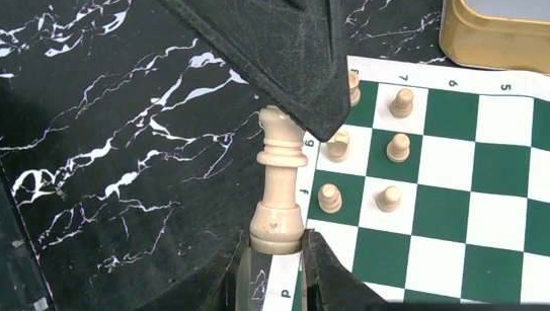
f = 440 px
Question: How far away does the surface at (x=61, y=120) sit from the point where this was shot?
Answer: 37.1 centimetres

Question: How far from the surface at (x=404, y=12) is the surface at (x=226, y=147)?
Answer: 17.5 centimetres

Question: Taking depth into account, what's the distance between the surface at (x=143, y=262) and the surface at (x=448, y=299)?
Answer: 21.8 centimetres

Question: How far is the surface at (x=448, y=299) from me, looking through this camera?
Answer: 28.0 centimetres

